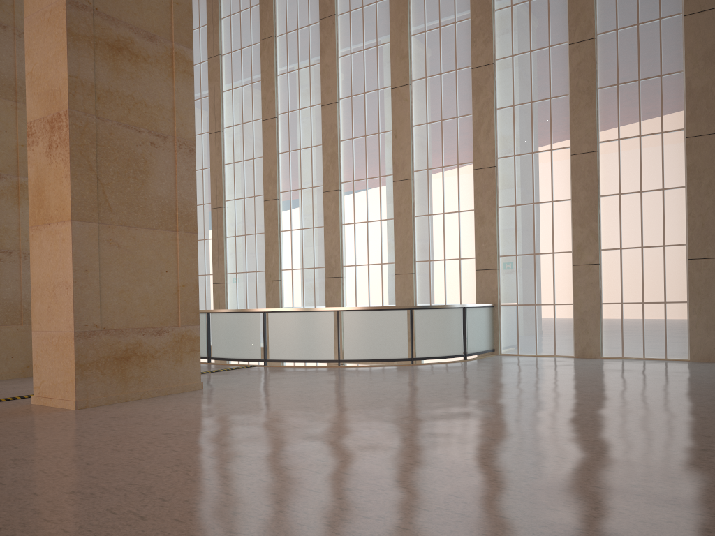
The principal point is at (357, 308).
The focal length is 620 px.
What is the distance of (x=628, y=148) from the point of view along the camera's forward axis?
18792 mm

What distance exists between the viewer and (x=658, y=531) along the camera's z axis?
4.91 metres

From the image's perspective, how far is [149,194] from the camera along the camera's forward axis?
42.4ft

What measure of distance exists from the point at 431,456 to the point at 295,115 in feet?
70.3

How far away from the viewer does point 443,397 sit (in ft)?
39.5

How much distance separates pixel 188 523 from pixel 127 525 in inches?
20.1

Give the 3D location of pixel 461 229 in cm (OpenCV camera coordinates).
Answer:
(371, -279, 2194)

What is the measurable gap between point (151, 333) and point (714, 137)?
16.0 metres

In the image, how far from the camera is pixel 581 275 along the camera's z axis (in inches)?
768

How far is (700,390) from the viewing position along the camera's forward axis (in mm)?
12246

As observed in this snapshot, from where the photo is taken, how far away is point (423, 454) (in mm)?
7554

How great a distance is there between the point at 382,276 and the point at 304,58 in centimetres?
992

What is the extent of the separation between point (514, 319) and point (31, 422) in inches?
598

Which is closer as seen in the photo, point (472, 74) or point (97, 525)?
point (97, 525)

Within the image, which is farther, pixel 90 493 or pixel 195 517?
pixel 90 493

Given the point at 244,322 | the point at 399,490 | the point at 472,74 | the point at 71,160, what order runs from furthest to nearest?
the point at 472,74
the point at 244,322
the point at 71,160
the point at 399,490

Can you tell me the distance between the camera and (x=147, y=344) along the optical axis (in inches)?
504

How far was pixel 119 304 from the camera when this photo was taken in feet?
40.3

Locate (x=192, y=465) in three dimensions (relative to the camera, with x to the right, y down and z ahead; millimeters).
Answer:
(-1938, 1848, 7251)

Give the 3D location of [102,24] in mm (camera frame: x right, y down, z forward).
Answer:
(-4976, -5550, 12081)

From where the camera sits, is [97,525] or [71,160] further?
[71,160]

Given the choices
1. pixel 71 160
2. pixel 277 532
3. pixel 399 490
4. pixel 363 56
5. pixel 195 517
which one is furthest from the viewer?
pixel 363 56

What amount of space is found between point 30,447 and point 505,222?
54.2 feet
